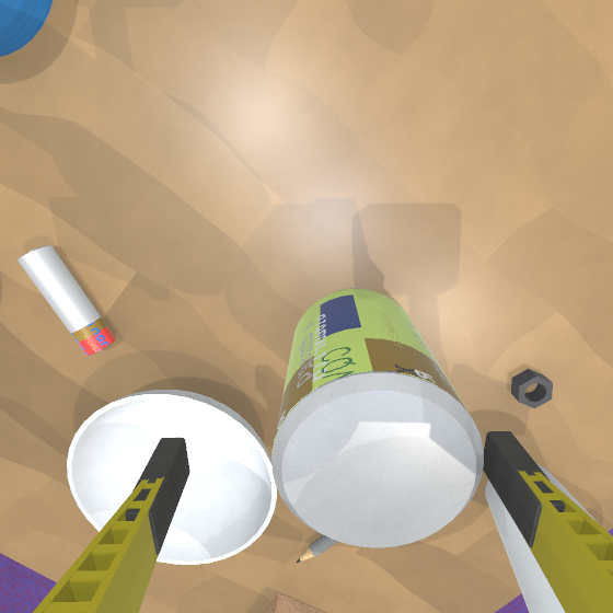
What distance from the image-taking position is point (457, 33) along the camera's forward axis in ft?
0.60

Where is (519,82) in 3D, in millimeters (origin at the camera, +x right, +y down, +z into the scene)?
(105, -110, 188)

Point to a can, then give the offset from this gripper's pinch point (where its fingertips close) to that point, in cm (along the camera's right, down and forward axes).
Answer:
(371, 427), offset (1.1, -1.4, -1.5)

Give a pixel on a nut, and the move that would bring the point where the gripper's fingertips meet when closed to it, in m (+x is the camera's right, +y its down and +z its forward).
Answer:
(535, 394), offset (0.131, 0.001, 0.096)

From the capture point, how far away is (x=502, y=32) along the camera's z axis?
0.18 metres

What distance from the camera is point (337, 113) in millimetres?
196

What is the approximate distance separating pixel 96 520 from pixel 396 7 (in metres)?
0.34

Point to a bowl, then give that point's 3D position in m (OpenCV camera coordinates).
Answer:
[215, 484], at (-0.064, 0.125, 0.269)

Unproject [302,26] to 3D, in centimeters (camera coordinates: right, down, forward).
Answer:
(-0.2, -13.5, 18.5)

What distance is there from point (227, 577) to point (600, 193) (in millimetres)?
364

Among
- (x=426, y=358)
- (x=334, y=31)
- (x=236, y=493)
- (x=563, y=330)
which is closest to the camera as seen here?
(x=426, y=358)

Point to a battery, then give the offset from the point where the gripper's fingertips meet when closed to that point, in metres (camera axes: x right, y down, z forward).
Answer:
(67,299), offset (-0.146, -0.058, 0.076)

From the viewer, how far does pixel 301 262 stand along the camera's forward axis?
22.1cm

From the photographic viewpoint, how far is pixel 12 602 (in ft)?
4.81

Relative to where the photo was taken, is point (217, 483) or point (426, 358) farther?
point (217, 483)

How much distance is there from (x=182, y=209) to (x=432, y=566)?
30.9 cm

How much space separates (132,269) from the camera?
22.6 cm

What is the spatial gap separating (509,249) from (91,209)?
0.24m

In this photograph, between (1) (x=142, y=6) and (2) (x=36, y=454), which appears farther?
(2) (x=36, y=454)

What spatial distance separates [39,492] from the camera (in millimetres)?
283

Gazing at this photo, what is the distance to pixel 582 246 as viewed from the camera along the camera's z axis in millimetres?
211
